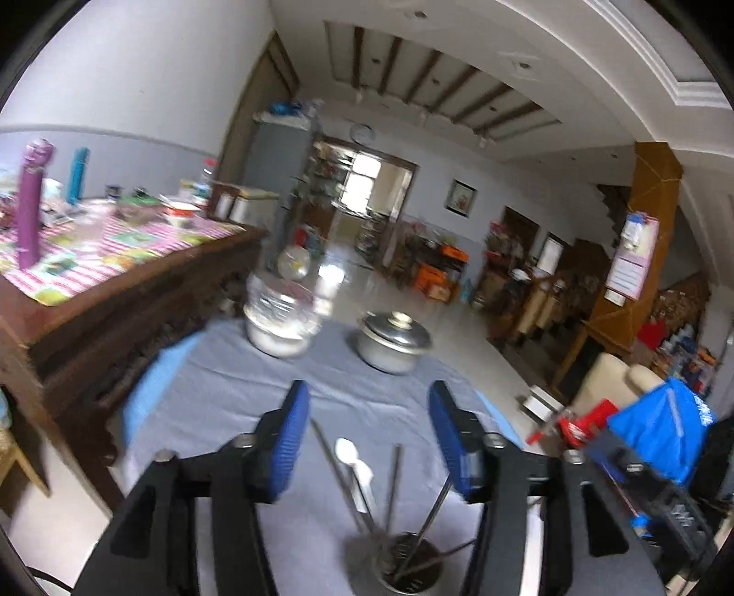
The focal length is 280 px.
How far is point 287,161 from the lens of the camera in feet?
8.501

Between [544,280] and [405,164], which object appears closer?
[544,280]

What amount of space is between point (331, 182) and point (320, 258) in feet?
4.408

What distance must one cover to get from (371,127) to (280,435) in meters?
5.083

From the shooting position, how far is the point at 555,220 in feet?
15.321

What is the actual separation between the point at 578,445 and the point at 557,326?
2411mm

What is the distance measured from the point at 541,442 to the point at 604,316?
1.139m

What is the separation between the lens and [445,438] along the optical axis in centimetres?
9.2

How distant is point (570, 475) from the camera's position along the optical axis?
5.3 centimetres

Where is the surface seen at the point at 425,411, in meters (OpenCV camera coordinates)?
(0.140, 0.228, 0.629)

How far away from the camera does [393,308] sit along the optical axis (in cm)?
331.5

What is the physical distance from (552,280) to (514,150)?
85.22 inches

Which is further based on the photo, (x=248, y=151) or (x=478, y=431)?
(x=248, y=151)

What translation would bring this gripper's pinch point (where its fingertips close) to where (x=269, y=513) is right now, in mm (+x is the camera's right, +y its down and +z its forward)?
(-130, 231, 160)

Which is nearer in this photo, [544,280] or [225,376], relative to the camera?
[225,376]

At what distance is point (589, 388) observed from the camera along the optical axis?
57.84 inches

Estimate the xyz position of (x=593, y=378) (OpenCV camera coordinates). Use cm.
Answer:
(159.1, 45.0, 145.8)

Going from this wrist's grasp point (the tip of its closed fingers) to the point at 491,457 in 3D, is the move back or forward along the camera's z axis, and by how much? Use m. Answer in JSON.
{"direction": "back", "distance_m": 0.061}

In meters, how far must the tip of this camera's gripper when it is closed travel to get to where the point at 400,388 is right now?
0.584

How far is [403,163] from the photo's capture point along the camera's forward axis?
4299mm

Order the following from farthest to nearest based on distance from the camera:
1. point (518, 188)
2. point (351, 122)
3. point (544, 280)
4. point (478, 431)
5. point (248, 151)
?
point (518, 188) → point (351, 122) → point (544, 280) → point (248, 151) → point (478, 431)

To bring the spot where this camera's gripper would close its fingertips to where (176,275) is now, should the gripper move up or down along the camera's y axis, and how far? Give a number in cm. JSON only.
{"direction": "up", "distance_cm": 11.2}

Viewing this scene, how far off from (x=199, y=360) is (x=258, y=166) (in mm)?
2801

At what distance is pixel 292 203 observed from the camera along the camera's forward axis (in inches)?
118.93

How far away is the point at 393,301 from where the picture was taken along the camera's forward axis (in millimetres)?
3539

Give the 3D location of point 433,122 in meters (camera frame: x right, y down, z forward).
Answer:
(1.051, -3.014, 3.567)

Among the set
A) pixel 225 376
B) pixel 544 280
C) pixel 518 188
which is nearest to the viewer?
pixel 225 376
